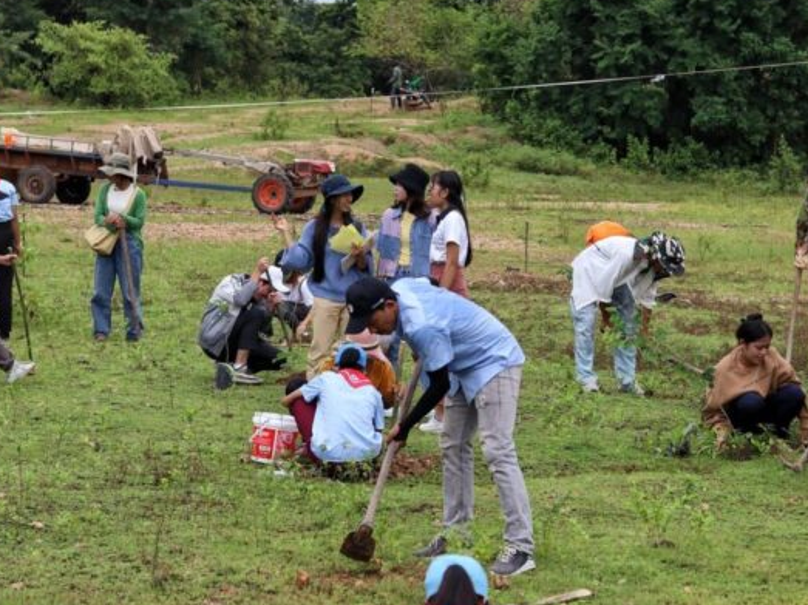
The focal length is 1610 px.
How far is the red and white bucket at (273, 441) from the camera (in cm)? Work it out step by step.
Opposite edges: (272, 412), (272, 464)
Real size ≈ 32.0 cm
Size in pixels = 464 - 412 = 52 px
Distance from the camera = focal length * real size / size in pixels = 1610 * 32.0 / 52 = 990.8 cm
